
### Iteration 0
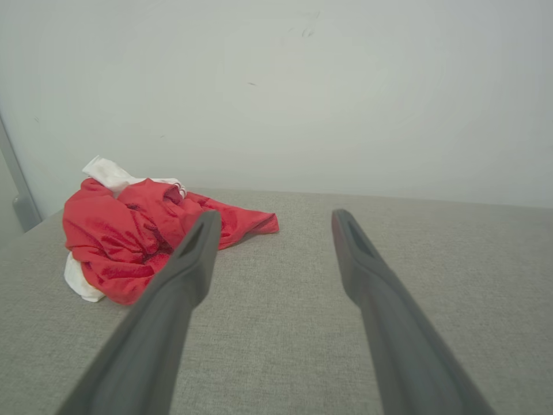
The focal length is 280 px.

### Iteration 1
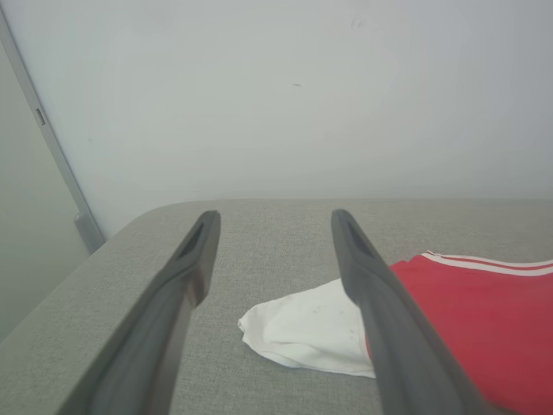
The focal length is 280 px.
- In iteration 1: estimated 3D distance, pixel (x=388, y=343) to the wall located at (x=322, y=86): 21.2 inches

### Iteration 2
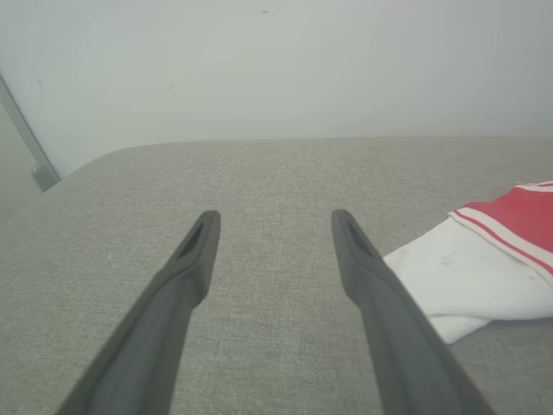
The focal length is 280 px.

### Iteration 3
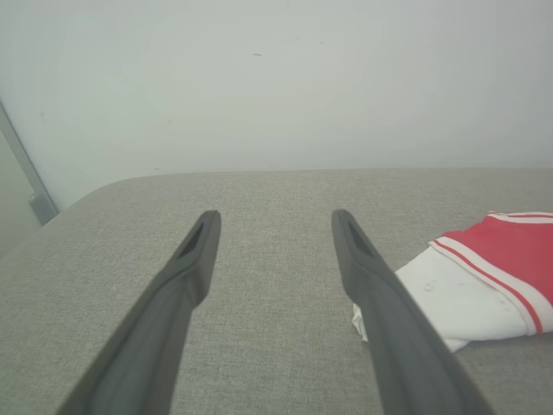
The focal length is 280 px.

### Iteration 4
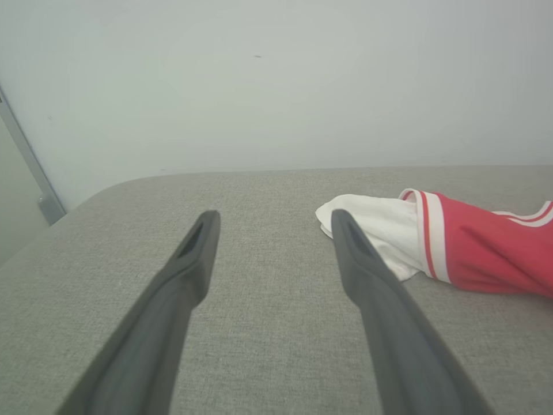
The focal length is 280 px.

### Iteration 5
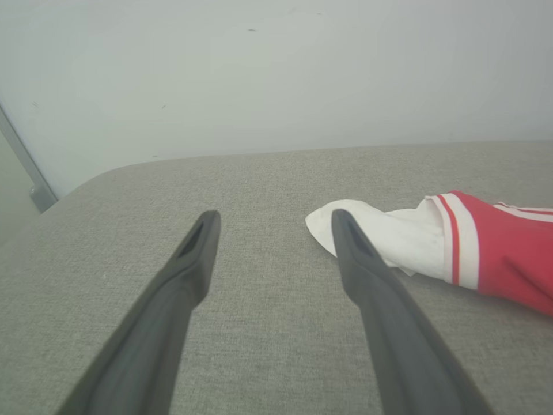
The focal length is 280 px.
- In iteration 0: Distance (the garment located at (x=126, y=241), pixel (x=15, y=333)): 4.6 inches
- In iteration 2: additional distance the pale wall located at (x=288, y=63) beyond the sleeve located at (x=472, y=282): 13.3 inches
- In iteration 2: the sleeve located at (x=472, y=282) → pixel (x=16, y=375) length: 11.6 inches
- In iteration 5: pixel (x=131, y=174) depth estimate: 17.3 inches
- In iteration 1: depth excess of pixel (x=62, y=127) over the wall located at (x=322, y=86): 6.5 inches
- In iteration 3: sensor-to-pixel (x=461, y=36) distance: 18.1 inches
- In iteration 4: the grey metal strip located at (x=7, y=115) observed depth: 25.6 inches
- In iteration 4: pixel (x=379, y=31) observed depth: 18.9 inches
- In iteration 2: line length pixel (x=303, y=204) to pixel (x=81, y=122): 25.7 inches
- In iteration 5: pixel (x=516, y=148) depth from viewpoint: 13.9 inches
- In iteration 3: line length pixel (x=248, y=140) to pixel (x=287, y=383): 20.0 inches
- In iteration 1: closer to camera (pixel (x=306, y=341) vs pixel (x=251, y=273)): pixel (x=306, y=341)
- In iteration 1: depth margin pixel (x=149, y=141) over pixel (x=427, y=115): 5.8 inches
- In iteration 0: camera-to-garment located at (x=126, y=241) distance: 10.8 inches
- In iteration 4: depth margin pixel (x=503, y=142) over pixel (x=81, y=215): 5.3 inches
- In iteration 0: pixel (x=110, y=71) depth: 23.3 inches
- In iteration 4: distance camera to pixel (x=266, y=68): 21.2 inches
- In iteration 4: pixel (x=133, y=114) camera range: 24.8 inches
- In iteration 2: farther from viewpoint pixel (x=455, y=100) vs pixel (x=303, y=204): pixel (x=455, y=100)
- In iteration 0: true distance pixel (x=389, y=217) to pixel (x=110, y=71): 24.7 inches
